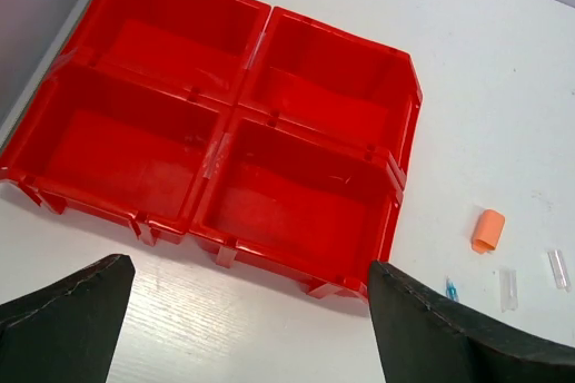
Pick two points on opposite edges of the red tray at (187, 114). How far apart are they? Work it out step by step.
Physical size ≈ 33.3 cm
Opposite edges: (52, 69), (401, 192)
Size in pixels = √((401 - 52)² + (192 - 69)²) = 370 px
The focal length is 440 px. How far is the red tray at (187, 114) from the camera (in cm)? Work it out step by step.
Distance = focal length × physical size / size in pixels = 440 × 33.3 / 370 = 39.6 cm
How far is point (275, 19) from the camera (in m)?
0.407
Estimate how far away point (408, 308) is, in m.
0.106
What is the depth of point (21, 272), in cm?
37.9
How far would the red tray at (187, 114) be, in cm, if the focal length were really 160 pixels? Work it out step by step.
Distance = focal length × physical size / size in pixels = 160 × 33.3 / 370 = 14.4 cm
